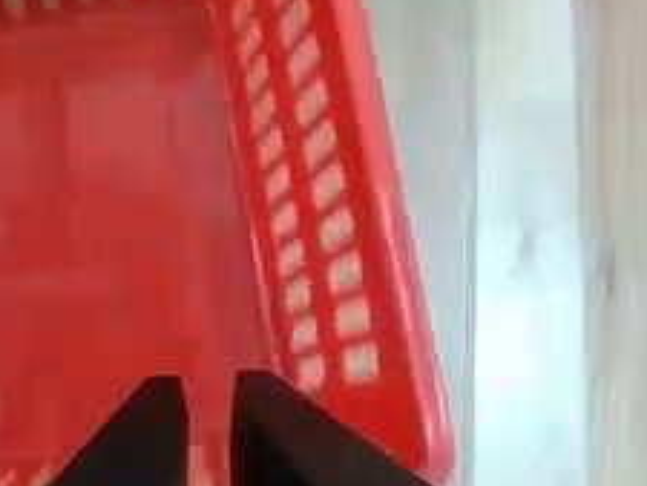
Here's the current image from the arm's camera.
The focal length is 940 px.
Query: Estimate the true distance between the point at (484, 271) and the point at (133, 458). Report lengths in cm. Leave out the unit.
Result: 27.8
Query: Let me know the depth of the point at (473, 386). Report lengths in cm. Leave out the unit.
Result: 33.8
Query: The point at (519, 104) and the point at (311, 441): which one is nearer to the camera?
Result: point at (311, 441)
